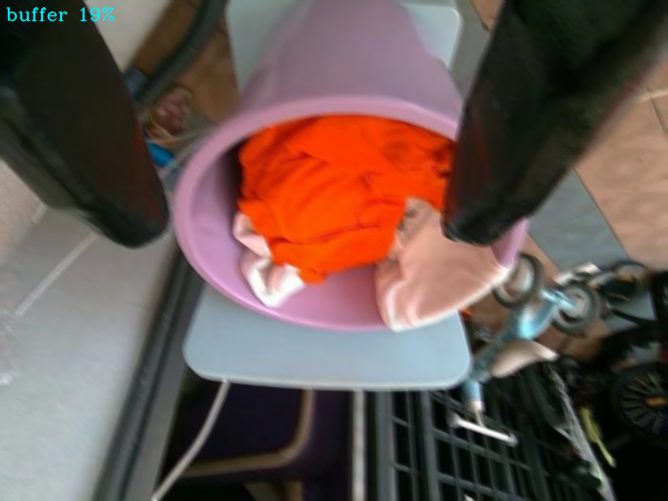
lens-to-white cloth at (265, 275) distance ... 51.6 cm
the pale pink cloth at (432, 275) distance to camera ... 50.8 cm
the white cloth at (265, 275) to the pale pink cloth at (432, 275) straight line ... 20.2 cm
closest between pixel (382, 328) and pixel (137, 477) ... pixel (382, 328)
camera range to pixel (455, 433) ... 151.4 cm
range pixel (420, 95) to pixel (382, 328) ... 32.1 cm
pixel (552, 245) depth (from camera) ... 128.9 cm
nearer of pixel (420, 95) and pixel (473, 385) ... pixel (420, 95)
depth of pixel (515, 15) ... 6.8 cm
